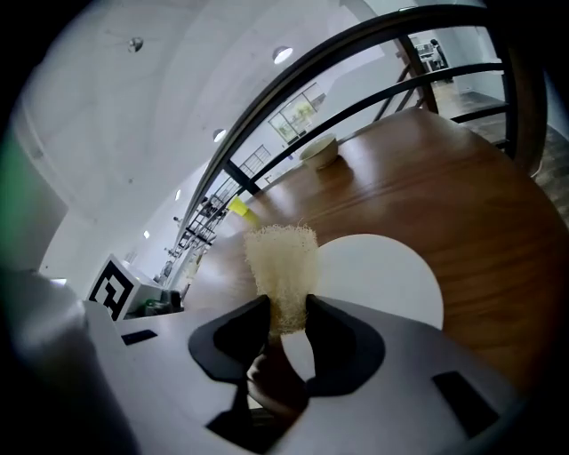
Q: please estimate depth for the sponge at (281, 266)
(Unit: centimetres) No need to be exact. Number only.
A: 10
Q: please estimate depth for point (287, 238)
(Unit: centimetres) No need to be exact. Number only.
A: 11
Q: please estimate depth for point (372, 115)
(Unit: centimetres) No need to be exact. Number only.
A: 121
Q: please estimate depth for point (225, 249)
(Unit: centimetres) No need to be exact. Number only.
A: 47
